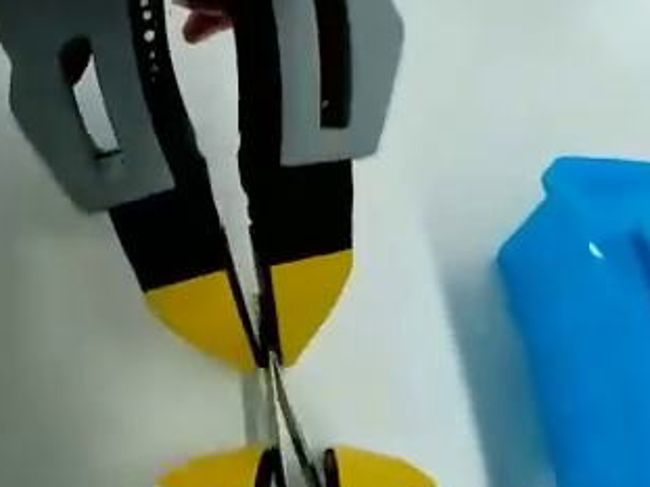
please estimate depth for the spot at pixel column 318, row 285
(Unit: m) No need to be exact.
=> It's about 0.11m away.
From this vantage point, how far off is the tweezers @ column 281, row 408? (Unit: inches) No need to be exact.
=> I'd estimate 5in.
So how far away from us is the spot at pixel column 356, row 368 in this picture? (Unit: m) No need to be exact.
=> Close to 0.14m.
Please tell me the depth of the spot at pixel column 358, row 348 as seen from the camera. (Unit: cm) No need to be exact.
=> That's 14cm.
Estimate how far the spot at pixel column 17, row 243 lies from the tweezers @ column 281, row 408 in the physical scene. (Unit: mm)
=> Best guess: 113mm.
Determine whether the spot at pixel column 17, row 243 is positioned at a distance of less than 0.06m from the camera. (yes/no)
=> No
